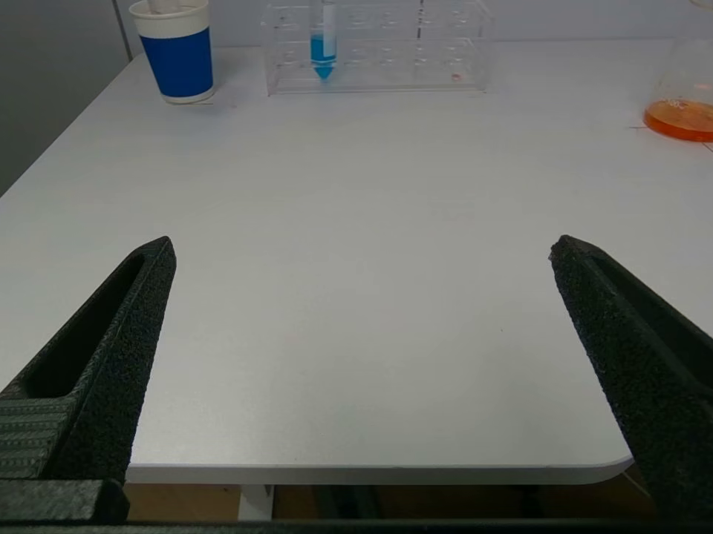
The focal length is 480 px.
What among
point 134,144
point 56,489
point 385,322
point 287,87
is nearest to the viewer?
point 56,489

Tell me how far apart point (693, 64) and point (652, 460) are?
0.436 metres

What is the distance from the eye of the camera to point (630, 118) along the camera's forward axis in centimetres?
47.1

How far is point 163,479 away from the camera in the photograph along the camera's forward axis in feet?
0.710

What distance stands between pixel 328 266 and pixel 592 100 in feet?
1.212

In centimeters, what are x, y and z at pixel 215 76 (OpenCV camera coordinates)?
(-17.5, -23.4, 57.6)

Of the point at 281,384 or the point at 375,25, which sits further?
the point at 375,25

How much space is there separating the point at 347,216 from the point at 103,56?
22.37 inches

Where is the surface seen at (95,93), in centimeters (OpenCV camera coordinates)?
(-41.0, -27.2, 72.1)

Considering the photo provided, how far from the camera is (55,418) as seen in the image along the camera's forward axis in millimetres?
68

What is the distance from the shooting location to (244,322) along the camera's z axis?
0.274m

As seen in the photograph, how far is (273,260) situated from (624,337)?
24.4 centimetres

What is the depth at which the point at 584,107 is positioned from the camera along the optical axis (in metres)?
0.490

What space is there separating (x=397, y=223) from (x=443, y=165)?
0.306ft

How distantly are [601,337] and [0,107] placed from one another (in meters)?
0.937

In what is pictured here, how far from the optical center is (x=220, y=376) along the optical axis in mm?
246

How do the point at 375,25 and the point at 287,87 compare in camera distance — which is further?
the point at 375,25

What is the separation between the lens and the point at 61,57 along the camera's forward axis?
2.239 ft

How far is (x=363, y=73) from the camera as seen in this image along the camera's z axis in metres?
0.550

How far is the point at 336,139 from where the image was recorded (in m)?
0.443

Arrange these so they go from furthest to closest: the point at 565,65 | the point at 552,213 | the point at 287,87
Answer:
the point at 565,65 → the point at 287,87 → the point at 552,213

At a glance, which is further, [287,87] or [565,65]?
[565,65]

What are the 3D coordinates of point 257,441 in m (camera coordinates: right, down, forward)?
(-0.046, 0.081, 0.220)
